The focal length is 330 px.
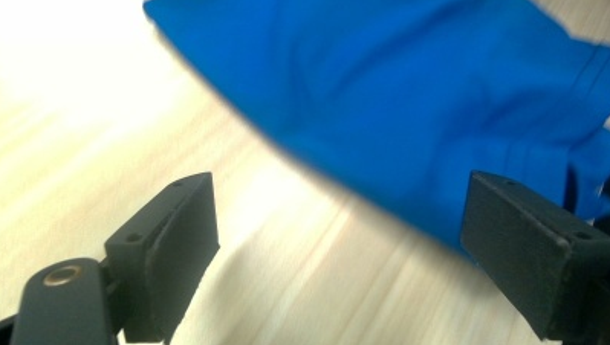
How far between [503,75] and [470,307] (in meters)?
0.101

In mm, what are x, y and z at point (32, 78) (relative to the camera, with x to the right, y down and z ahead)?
(-131, -45, 159)

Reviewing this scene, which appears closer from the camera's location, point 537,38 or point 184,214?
point 184,214

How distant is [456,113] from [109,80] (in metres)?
0.160

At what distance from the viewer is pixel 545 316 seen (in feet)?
0.199

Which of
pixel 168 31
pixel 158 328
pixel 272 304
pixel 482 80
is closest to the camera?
pixel 158 328

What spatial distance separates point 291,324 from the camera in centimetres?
11.4

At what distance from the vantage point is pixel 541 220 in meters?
0.063

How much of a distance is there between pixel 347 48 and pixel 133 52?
0.110 m

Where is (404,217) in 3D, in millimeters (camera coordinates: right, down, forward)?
(40, 18, 135)

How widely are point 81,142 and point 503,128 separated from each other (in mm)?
179

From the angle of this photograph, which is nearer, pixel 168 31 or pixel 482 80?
pixel 482 80

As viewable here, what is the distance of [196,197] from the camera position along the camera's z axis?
0.081m

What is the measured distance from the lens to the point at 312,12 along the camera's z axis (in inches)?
7.01

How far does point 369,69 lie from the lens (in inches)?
5.90

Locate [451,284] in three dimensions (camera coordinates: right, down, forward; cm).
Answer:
(5.5, 4.2, 12.3)

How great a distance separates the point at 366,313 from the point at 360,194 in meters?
0.046

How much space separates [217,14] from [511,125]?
6.01 inches

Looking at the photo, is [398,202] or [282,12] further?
[282,12]

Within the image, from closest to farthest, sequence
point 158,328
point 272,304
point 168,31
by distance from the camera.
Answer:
point 158,328 < point 272,304 < point 168,31

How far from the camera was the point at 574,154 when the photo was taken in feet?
0.416

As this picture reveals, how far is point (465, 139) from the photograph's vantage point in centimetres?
12.8

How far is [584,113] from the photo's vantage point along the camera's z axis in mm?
136
